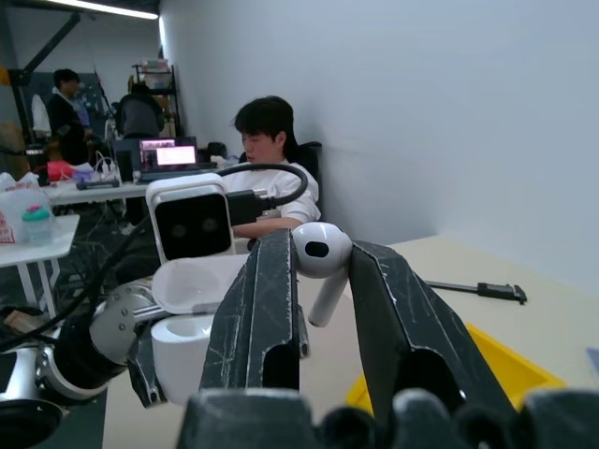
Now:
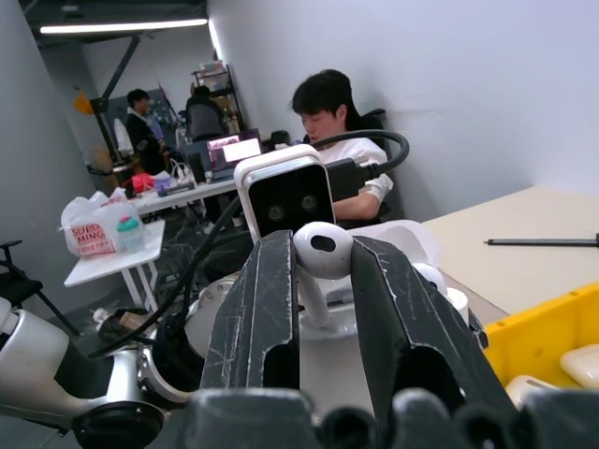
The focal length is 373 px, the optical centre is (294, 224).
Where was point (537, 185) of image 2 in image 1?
[440, 234]
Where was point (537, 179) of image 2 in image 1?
[441, 228]
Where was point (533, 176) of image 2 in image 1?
[437, 225]
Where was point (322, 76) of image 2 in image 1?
[267, 101]
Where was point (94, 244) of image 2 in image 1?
out of view
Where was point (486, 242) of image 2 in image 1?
hidden
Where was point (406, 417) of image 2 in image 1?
on the gripper
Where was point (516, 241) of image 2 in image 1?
hidden
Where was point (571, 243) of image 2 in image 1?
[458, 289]
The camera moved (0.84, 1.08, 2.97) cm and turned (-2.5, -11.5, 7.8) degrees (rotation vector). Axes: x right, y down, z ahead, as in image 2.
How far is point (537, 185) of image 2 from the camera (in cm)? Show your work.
Same point in image 1: (440, 234)
Lens distortion: small
With the camera's turn undone = (440, 234) rotated by (2.5, 11.5, -7.8) degrees = (534, 190)
Parallax in y = 190 - 185 = 5 px, too small to triangulate
Estimated depth ≈ 83.7 cm
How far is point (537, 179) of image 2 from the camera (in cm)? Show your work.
Same point in image 1: (441, 228)
Lens distortion: small
With the camera's turn undone = (441, 228) rotated by (2.5, 11.5, -7.8) degrees = (534, 184)
Parallax in y = 184 - 179 = 5 px, too small to triangulate
Estimated depth ≈ 83.2 cm
